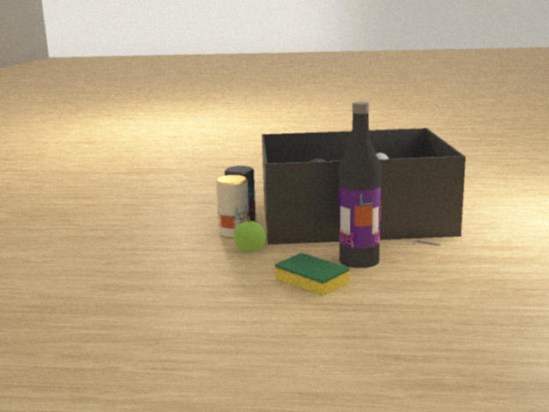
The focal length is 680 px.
Need depth of the bottle at (359,196) from the camera.
1.21 m
For this image, is the sponge at (312,274) less than 2 m away from the camera? (yes/no)
yes
Pixel (237,98) and the can at (232,203): which is further from the camera?
pixel (237,98)
